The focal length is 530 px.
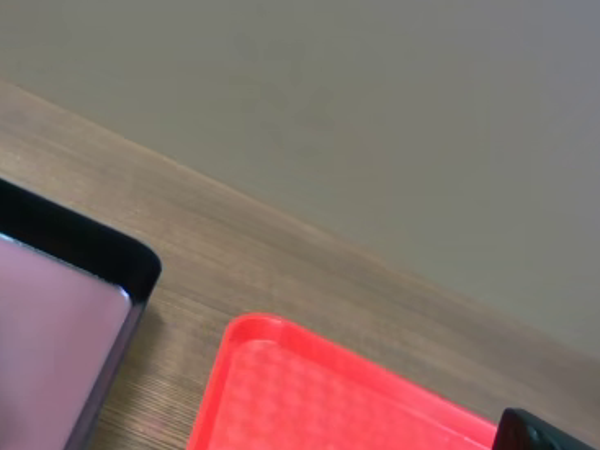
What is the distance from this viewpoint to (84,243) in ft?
1.151

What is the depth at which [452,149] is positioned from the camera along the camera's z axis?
601 mm

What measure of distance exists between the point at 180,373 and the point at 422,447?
0.185m

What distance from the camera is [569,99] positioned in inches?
22.78

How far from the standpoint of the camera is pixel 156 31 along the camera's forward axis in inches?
21.46

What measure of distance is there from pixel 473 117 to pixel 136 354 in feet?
1.413

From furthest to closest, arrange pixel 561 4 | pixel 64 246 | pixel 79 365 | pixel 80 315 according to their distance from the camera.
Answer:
pixel 561 4 → pixel 64 246 → pixel 80 315 → pixel 79 365

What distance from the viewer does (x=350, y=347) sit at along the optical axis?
0.456 meters

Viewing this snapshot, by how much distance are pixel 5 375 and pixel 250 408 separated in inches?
5.82

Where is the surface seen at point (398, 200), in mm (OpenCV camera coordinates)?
(109, -27, 625)

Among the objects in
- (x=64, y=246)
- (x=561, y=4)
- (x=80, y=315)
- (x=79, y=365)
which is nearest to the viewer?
(x=79, y=365)

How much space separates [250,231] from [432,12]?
276 mm

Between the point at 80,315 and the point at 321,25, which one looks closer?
the point at 80,315

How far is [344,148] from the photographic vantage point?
23.60 inches

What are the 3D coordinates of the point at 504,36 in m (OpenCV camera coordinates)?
(0.195, -0.182, 0.553)

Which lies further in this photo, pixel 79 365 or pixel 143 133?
pixel 143 133

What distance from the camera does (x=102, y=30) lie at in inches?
21.37

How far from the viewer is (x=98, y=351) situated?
30.5cm

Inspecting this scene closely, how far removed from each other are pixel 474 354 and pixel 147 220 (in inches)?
13.91

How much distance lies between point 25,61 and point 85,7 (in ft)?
0.307

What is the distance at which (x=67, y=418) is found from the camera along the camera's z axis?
0.257 meters

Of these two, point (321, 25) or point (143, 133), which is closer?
point (321, 25)

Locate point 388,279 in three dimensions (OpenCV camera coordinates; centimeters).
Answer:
(9.6, 6.1, 61.1)
